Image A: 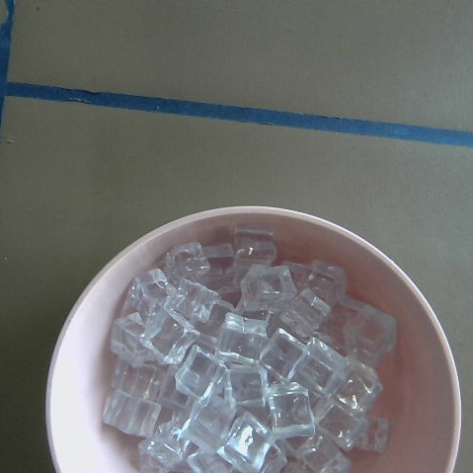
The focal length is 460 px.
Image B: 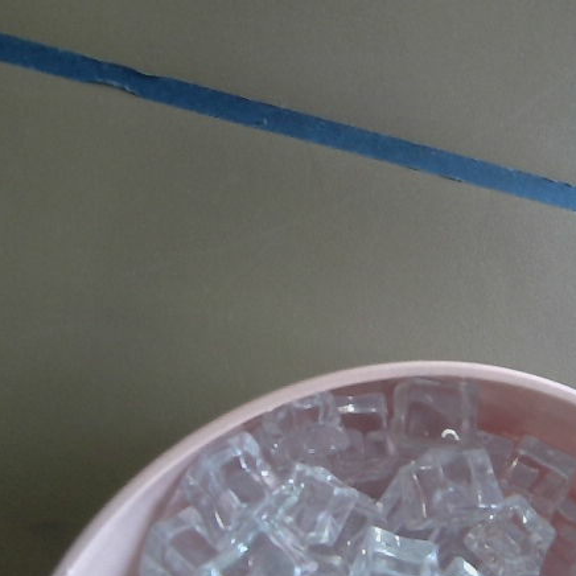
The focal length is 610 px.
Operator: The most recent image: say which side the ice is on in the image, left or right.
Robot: right
